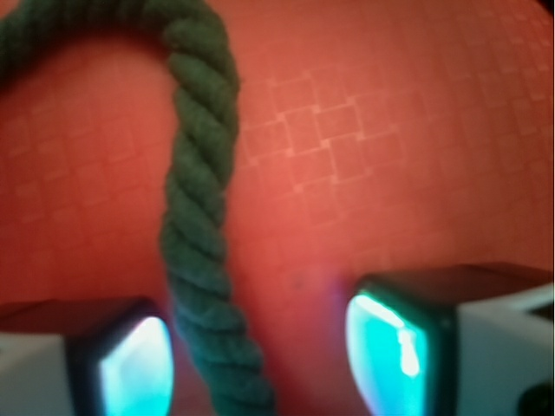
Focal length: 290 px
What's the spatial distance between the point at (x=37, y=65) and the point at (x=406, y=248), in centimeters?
9.9 cm
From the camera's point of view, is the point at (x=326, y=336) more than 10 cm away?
no
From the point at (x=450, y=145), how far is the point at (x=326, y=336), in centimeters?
5.5 cm
